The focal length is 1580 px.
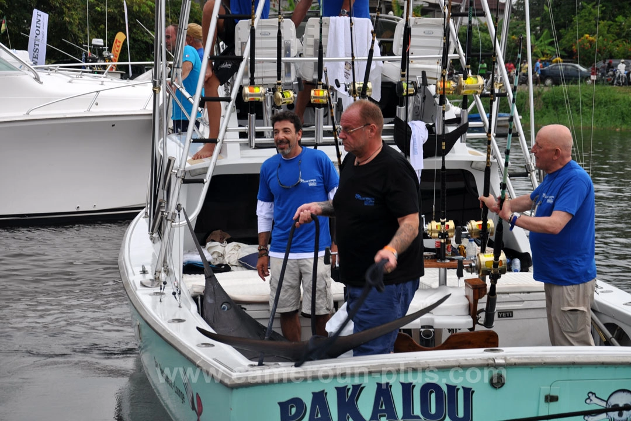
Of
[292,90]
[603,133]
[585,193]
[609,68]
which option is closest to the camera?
[585,193]

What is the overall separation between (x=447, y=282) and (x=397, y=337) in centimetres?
265

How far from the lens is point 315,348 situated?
254 inches

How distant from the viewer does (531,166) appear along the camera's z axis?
1020cm

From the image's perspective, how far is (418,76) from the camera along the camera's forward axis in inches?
569

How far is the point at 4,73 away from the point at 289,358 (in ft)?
57.0

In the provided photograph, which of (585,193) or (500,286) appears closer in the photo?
(585,193)

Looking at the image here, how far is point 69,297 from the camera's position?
16562 mm

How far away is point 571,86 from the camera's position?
5725cm

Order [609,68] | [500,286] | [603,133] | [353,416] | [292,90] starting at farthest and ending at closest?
[609,68] → [603,133] → [292,90] → [500,286] → [353,416]

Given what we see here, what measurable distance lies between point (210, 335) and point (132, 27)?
5069 cm

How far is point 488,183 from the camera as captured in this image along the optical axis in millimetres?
8492

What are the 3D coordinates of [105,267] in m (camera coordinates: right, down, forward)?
(-2.51, 0.68, 18.94)

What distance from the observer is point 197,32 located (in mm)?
16344

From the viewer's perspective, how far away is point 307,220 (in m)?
7.60

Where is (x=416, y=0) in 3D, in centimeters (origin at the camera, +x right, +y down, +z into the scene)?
(101, -211, 1593)

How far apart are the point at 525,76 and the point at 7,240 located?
51610mm

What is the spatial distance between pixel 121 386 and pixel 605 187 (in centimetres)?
2064

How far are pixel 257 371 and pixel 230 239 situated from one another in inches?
280

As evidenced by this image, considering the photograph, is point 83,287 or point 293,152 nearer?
point 293,152

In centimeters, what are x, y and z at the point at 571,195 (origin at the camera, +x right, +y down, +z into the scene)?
(125, -8, 773)

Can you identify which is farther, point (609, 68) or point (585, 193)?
point (609, 68)

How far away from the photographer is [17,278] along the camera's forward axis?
1791cm
